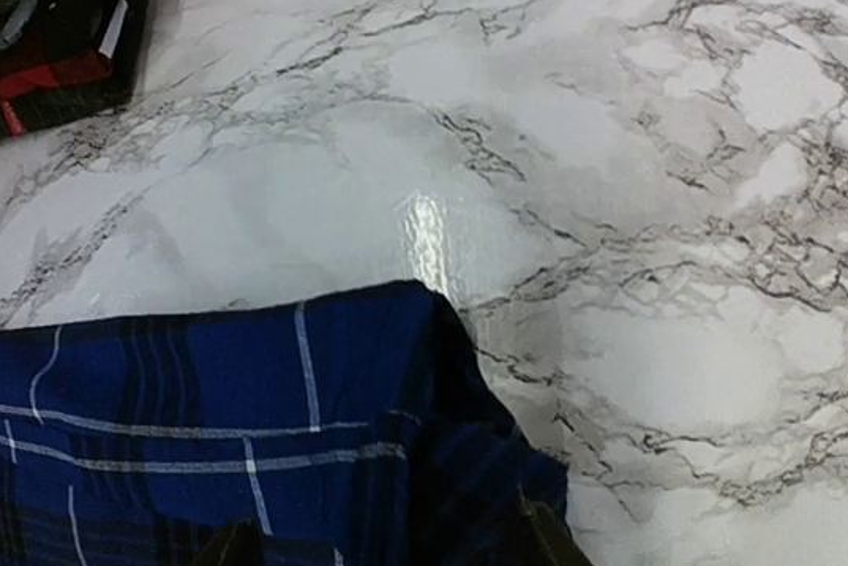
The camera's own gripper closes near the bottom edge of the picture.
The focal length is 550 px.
Prompt: Is the blue cloth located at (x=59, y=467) leftward or rightward of the gripper?
A) right
B) left
Response: B

Prompt: Does the TCP fall short of the blue cloth after 10 cm along its heading?
A) Yes
B) No
Response: B

